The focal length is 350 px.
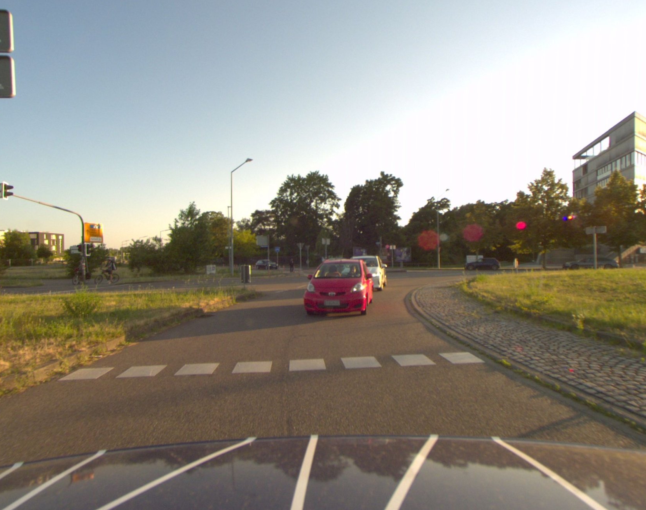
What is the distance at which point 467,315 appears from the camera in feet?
29.8

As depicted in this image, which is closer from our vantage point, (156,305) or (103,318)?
(103,318)

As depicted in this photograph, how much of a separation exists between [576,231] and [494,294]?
40.8 meters

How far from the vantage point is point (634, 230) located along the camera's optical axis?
43446 mm

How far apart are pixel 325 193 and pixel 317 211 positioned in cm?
737

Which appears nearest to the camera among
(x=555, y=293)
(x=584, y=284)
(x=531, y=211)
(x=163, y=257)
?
(x=555, y=293)

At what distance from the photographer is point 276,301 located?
13.3m

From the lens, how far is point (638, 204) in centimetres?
4452

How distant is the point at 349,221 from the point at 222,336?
176 feet

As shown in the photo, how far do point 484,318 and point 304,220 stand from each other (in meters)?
71.2

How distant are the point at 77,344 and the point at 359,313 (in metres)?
5.87

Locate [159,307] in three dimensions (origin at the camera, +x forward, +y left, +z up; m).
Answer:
(10.62, 5.00, -1.60)

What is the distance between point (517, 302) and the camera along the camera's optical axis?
9.68 metres

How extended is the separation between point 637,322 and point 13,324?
41.3 ft

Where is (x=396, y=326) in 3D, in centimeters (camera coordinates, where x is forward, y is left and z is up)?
(811, -166, -164)

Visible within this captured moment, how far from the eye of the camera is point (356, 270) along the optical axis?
1056cm

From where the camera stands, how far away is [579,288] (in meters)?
12.9

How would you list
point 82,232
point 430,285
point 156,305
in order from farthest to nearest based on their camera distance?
point 82,232 > point 430,285 > point 156,305

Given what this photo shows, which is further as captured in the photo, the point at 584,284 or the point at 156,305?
the point at 584,284

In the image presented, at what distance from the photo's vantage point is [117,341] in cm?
639

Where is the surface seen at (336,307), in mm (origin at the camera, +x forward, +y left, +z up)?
(8701, -305, -1278)

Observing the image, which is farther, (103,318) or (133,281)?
(133,281)

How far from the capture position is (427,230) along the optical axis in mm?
73469
